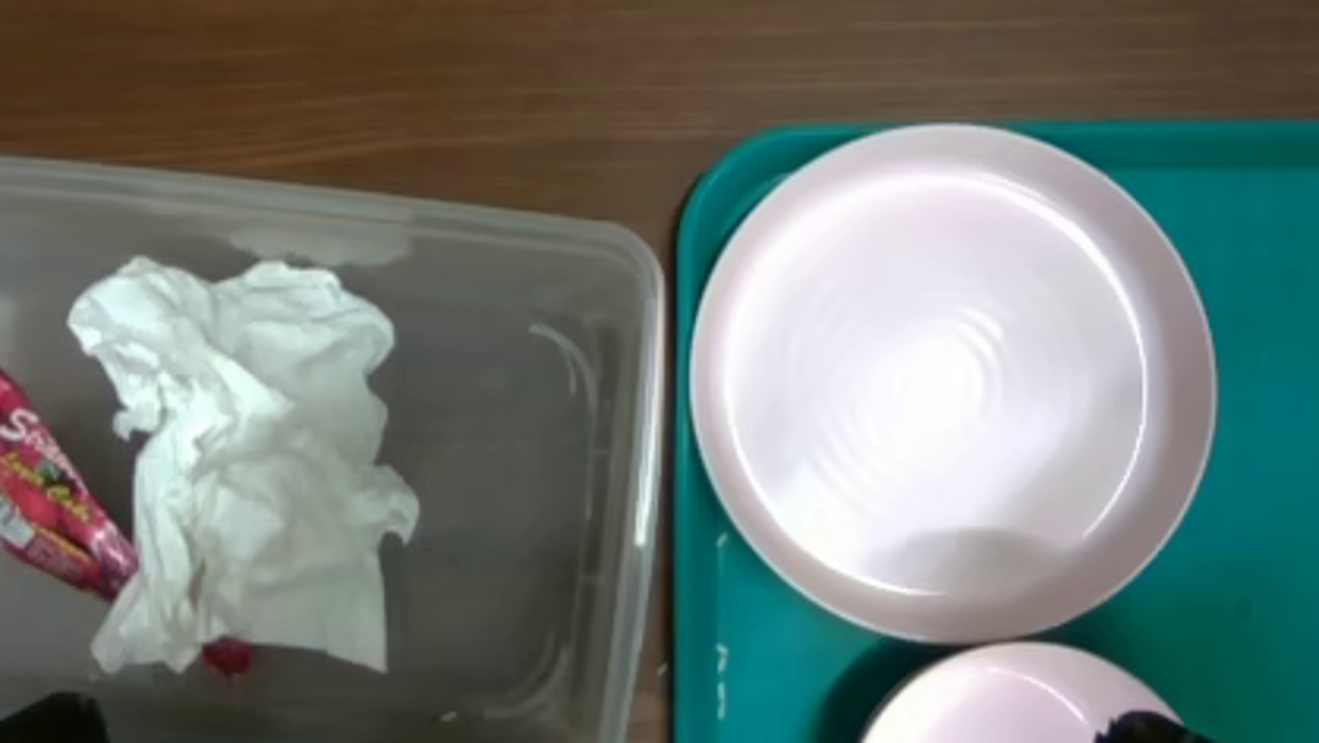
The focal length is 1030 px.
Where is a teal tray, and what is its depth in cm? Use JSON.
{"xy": [1267, 621], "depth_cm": 37.3}
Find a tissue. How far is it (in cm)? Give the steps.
Location: (237, 357)
Opposite edges: (234, 278), (259, 639)
Span in pixels = sqrt((259 - 234)**2 + (639 - 278)**2) = 362 px
Real span ~ 12.7 cm
Distance = focal length * real span / span in pixels = 1030 * 12.7 / 362 = 36.1 cm
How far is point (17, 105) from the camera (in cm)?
41.4
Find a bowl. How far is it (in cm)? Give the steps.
Location: (952, 357)
Opposite edges: (690, 384), (1213, 384)
Span in pixels = 1213 - 690 = 523 px
Real span ~ 18.7 cm
Distance = focal length * real span / span in pixels = 1030 * 18.7 / 523 = 36.8 cm
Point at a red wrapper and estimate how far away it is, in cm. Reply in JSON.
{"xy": [14, 495], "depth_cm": 35.2}
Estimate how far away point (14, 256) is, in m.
0.388
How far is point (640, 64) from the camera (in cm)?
40.5
